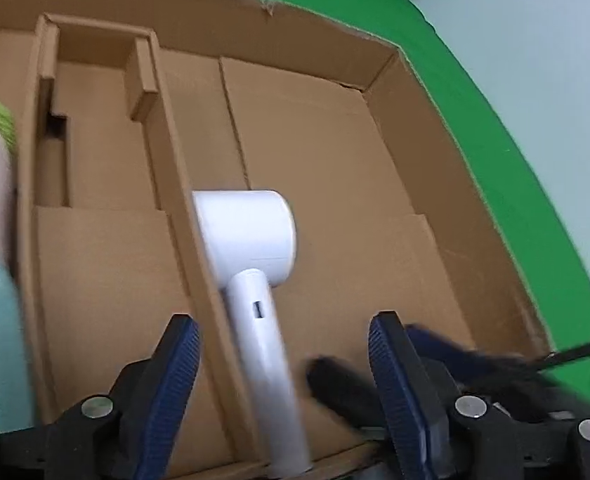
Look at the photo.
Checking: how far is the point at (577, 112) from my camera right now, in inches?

23.5 in

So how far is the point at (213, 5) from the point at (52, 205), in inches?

9.1 in

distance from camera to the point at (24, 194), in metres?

0.159 m

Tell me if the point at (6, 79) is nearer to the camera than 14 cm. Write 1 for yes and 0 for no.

0

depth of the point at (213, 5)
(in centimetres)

32.7 cm

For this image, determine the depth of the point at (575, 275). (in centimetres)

55.5 cm

